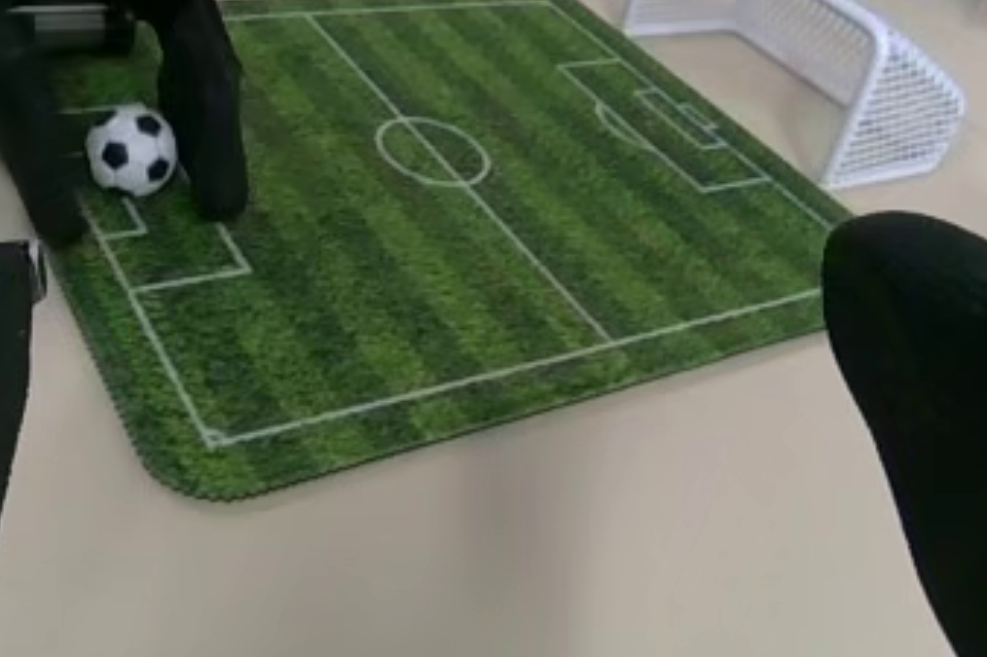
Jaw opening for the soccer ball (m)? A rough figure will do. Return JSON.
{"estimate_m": 0.02}
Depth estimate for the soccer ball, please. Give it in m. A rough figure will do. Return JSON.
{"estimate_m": 0.30}
